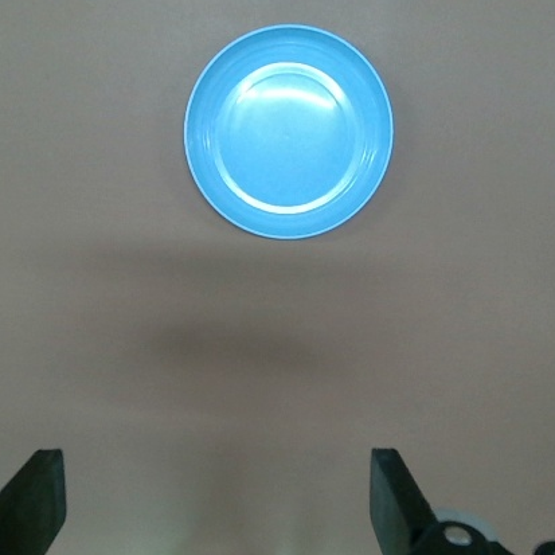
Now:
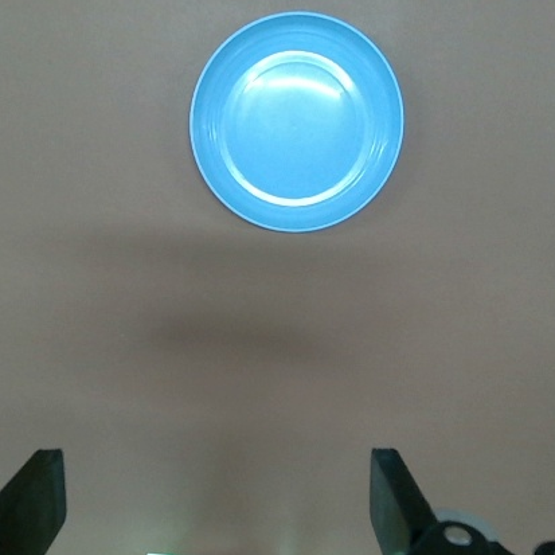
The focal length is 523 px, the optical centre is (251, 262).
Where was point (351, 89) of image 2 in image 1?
[341, 99]
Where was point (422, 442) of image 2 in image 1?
[418, 447]
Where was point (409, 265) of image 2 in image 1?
[401, 270]
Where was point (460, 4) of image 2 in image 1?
[446, 16]
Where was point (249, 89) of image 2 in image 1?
[242, 100]
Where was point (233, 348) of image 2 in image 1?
[229, 355]
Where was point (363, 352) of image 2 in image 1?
[358, 357]
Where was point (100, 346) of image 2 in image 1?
[98, 353]
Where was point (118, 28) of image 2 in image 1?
[114, 43]
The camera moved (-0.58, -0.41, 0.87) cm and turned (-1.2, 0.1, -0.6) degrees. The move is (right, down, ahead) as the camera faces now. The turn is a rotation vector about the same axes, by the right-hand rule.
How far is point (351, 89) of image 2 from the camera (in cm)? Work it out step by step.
Match in image 1: (341, 99)
Lens distortion: small
Without the rotation = (341, 99) rotated by (1.2, -0.1, 0.6) degrees = (342, 88)
Parallax in x = 342 - 351 = -9 px, too small to triangulate
Depth by eye ≈ 48.9 cm
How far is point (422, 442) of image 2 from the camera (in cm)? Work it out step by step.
Match in image 1: (418, 447)
Lens distortion: small
Without the rotation = (418, 447) rotated by (1.2, -0.1, 0.6) degrees = (414, 436)
Parallax in x = 414 - 422 = -8 px, too small to triangulate
Depth by eye ≈ 58.3 cm
